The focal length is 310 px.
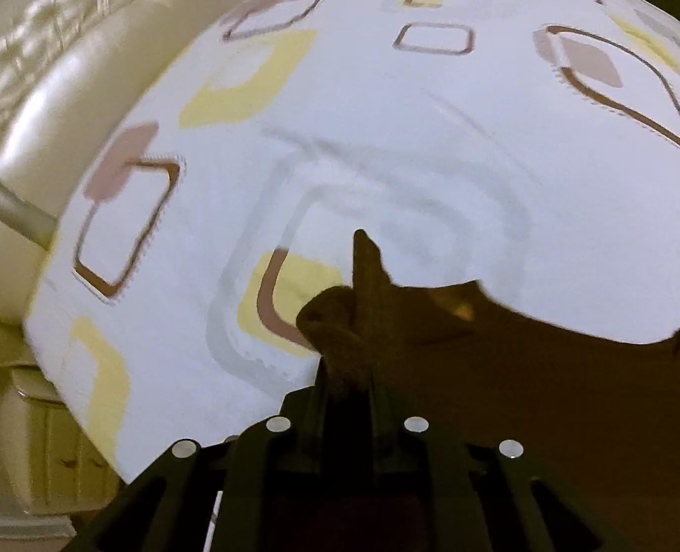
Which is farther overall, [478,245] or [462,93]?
[462,93]

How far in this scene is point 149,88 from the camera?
21.30 inches

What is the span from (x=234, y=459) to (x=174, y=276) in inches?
11.31

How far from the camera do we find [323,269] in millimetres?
251

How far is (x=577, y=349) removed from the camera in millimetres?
162

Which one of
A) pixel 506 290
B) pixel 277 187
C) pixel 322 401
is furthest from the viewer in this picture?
pixel 277 187

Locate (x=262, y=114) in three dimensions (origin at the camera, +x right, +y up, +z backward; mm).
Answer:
(-100, 209, -349)

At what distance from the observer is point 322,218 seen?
0.268 m

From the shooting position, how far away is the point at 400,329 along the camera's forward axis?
7.91 inches

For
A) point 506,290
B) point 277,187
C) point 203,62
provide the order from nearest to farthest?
point 506,290, point 277,187, point 203,62

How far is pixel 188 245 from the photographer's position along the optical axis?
30.8 cm

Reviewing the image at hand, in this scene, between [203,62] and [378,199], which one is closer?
[378,199]

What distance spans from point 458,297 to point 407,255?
5.2 cm

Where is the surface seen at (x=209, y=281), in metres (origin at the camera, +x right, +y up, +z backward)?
(-0.128, -0.004, -0.283)

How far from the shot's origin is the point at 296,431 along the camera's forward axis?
0.075 meters

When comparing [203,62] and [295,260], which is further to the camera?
[203,62]

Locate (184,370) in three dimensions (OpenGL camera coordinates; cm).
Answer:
(-15.1, -8.9, -25.9)

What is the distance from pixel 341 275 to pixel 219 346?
0.127 m

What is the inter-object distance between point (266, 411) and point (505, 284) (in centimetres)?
21.1

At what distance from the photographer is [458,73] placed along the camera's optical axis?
28.7 centimetres

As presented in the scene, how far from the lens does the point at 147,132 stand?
44.2 cm

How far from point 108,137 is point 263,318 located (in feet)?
2.139

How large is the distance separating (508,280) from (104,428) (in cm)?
47.2
